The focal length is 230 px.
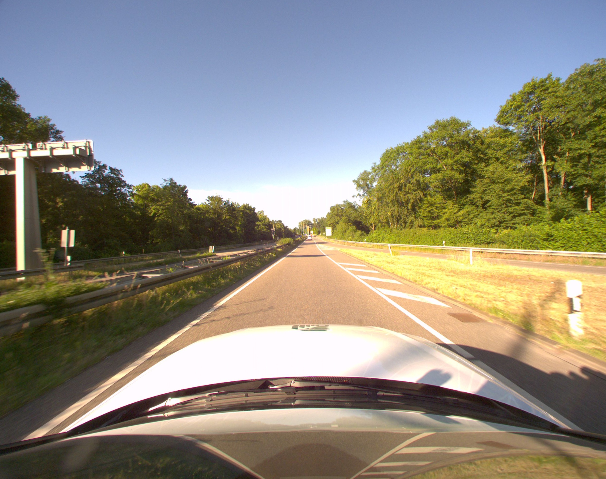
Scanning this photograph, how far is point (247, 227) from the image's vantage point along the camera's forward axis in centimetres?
7229

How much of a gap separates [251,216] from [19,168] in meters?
61.3

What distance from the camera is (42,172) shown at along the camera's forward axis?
11.0 m

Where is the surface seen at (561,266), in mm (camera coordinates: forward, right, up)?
(12614, 14149, -1583)

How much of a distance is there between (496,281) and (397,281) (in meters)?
4.85

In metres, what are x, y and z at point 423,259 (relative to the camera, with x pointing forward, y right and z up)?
(16.38, 8.44, -1.54)

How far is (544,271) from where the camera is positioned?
10887 millimetres

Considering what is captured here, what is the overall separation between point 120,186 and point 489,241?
60601 mm

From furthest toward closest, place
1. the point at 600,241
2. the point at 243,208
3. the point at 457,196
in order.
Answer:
the point at 243,208, the point at 457,196, the point at 600,241

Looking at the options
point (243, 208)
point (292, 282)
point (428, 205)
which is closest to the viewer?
point (292, 282)

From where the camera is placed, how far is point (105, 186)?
144 ft

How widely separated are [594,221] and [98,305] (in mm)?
26650

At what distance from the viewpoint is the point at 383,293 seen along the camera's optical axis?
6251 mm

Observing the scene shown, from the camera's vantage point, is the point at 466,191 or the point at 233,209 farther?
the point at 233,209

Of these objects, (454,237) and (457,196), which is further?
(457,196)

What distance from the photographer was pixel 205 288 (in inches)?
273

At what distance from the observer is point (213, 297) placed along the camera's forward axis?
6.11 m

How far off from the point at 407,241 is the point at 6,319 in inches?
1297

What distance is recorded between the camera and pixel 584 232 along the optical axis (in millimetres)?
15970

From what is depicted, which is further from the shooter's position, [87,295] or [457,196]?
[457,196]

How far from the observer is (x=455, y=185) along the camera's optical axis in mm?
41264

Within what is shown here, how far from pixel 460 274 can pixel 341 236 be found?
53480 millimetres

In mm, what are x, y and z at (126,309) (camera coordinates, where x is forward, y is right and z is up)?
(4315, -3439, -1337)
